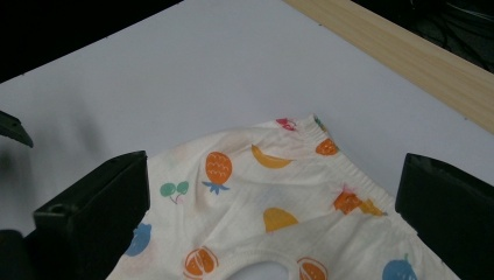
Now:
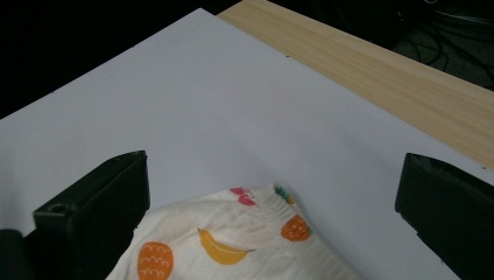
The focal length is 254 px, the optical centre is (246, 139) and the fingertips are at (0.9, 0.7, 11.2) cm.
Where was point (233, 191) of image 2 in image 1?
[278, 122]
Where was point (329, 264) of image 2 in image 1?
[350, 170]
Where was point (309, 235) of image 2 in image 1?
[336, 151]
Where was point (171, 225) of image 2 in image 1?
[231, 141]
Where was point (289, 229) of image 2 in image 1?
[322, 148]
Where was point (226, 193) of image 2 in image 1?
[273, 123]
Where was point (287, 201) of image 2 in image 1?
[321, 128]
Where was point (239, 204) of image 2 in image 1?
[284, 130]
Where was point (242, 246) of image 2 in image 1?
[287, 158]
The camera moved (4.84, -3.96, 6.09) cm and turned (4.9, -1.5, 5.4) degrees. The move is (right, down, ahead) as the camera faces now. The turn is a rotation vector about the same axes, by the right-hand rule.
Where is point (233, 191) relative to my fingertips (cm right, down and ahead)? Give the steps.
Match in image 1: (278, 122)
Lens distortion: small
With the camera's turn undone = (278, 122) rotated by (-4.9, 1.5, -5.4) degrees = (284, 140)
Disparity in x = 284 − 233 = 51 px
Pixels from centre = 284 − 246 = 38 px
Depth = (focal length × move right − pixels from centre × move ahead) ÷ disparity = (254 × 4.84 − 38 × 6.09) ÷ 51 = (1229.36 − 231.42) ÷ 51 = 997.94 ÷ 51 = 19.6 cm
Right of the camera = (x − centre x) × depth ÷ focal length = (233 − 246) × 19.6 ÷ 254 = -1.0 cm
Down from the camera = (y − centre y) × depth ÷ focal length = (191 − 139) × 19.6 ÷ 254 = 4.0 cm
From the fingertips = (right, down, depth) − fingertips = (-1.0, 4.0, 19.6) − (0.9, 0.7, 11.2) = (-1.9, 3.3, 8.4) cm
Is that point where the fingertips would close? no
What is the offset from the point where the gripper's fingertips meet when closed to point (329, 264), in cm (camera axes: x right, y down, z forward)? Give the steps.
Match in image 1: (350, 170)
Lens distortion: small
With the camera's turn undone = (350, 170) rotated by (-4.9, 1.5, -5.4) degrees = (363, 182)
Disparity in y = 182 − 264 = -82 px
Pixels from centre = 182 − 139 = 43 px
Depth = (focal length × move down − pixels from centre × move ahead) ÷ disparity = (254 × (-3.96) − 43 × 6.09) ÷ (-82) = (-1005.84 − 261.87) ÷ (-82) = -1267.71 ÷ (-82) = 15.5 cm
Right of the camera = (x − centre x) × depth ÷ focal length = (329 − 246) × 15.5 ÷ 254 = 5.1 cm
Down from the camera = (y − centre y) × depth ÷ focal length = (264 − 139) × 15.5 ÷ 254 = 7.6 cm
From the fingertips = (right, down, depth) − fingertips = (5.1, 7.6, 15.5) − (0.9, 0.7, 11.2) = (4.2, 6.9, 4.3) cm
Is that point where the fingertips would close? no
